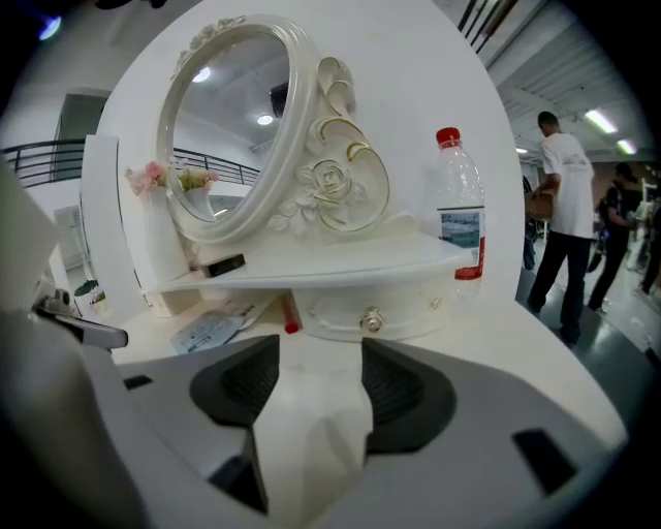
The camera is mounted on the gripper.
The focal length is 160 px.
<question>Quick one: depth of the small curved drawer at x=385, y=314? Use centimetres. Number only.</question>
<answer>13.8</answer>
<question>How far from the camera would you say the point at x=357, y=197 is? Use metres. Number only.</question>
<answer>0.211</answer>
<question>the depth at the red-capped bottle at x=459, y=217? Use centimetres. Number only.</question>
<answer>14.3</answer>
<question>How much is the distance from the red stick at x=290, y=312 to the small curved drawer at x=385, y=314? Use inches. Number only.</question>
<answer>5.8</answer>
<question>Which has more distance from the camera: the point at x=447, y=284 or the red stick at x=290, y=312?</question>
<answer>red stick at x=290, y=312</answer>
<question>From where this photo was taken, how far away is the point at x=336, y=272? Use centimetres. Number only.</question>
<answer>13.1</answer>
